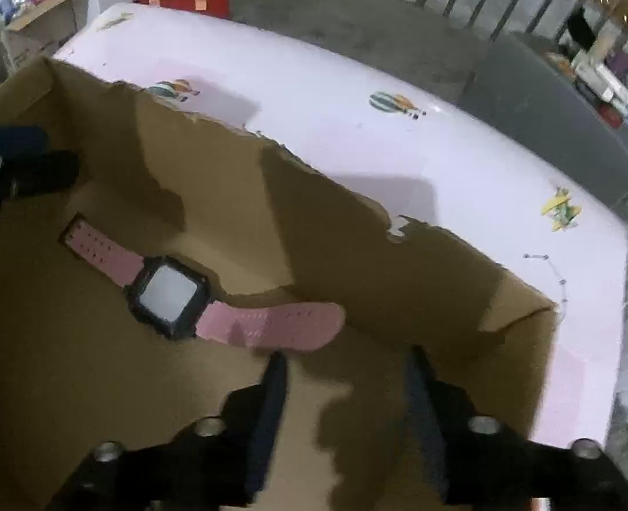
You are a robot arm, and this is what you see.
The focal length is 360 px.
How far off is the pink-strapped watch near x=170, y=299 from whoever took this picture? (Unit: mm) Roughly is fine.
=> The distance from the camera to the pink-strapped watch near x=170, y=299 is 186 millimeters.
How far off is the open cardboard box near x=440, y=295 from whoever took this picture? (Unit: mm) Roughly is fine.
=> The distance from the camera to the open cardboard box near x=440, y=295 is 149 millimeters.
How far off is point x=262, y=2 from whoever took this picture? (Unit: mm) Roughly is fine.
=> The distance from the camera to point x=262, y=2 is 1385 millimeters.
